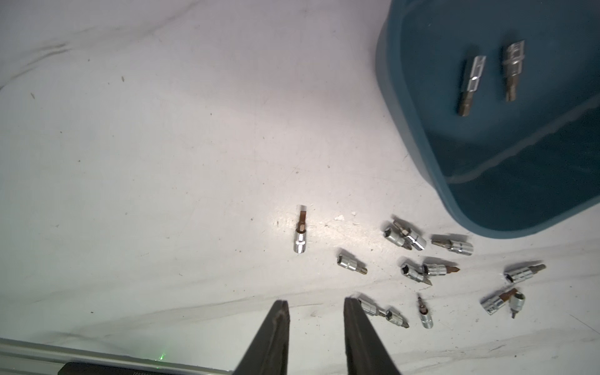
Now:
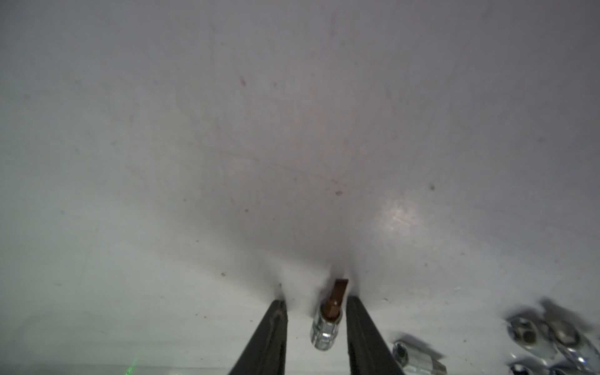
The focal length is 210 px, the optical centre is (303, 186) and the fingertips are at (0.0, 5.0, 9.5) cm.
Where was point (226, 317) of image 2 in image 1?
[251, 249]
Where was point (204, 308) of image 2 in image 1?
[240, 244]
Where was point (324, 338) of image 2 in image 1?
[299, 245]
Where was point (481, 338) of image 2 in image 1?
[379, 247]
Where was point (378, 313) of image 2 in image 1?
[324, 235]
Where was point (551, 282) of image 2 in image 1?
[390, 206]
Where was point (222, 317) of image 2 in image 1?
[249, 250]
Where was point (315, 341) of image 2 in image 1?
[296, 249]
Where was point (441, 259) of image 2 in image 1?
[342, 199]
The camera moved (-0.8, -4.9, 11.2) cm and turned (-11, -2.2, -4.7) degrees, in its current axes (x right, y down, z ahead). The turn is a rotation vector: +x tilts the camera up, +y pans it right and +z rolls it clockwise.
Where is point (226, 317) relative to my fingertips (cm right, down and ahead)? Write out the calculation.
Match in image 1: (251, 249)
Lens distortion: small
Corrected for the turn = (251, 249) rotated by (11, 2.2, 4.7) degrees = (258, 203)
Parallax in y = 203 - 317 = -114 px
Pixels from centre = 203 - 186 = 17 px
Depth = (focal length * move down - pixels from centre * move ahead) / parallax = (210 * (-4.9) - 17 * 11.2) / (-114) = (-1029 - 190.4) / (-114) = -1219.4 / (-114) = 10.7 cm
Right of the camera: about -4.0 cm
Down from the camera: about 6.3 cm
Offset = (right, down, depth) - fingertips = (-4.0, 6.3, 10.7) - (0.0, 5.0, 9.5) = (-4.0, 1.3, 1.2) cm
Between the fingers? maybe
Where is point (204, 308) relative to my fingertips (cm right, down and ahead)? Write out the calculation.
Match in image 1: (240, 244)
Lens distortion: small
Corrected for the turn = (240, 244) rotated by (11, 2.2, 4.7) degrees = (248, 197)
Parallax in y = 197 - 308 = -111 px
Pixels from centre = 197 - 186 = 11 px
Depth = (focal length * move down - pixels from centre * move ahead) / parallax = (210 * (-4.9) - 11 * 11.2) / (-111) = (-1029 - 123.2) / (-111) = -1152.2 / (-111) = 10.4 cm
Right of the camera: about -4.9 cm
Down from the camera: about 5.7 cm
Offset = (right, down, depth) - fingertips = (-4.9, 5.7, 10.4) - (0.0, 5.0, 9.5) = (-4.9, 0.7, 0.9) cm
Between the fingers? maybe
